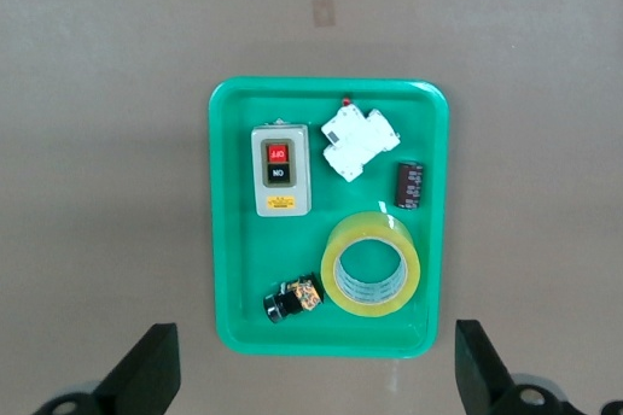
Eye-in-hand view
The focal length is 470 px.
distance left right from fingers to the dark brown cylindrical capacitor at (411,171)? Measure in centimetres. right: 7.8
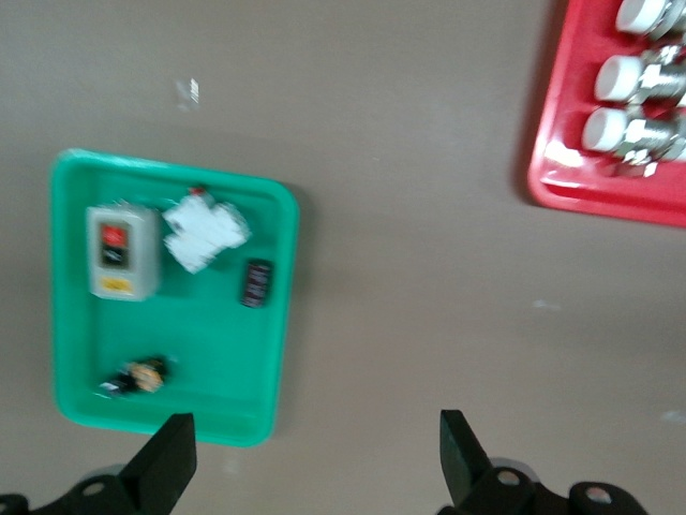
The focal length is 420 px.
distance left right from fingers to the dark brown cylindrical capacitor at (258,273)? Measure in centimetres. left: 8.6
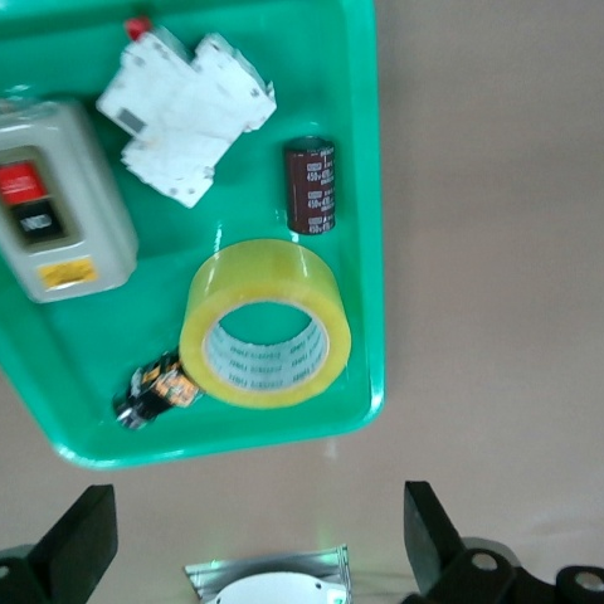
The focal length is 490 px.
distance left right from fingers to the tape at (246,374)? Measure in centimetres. left: 2.4
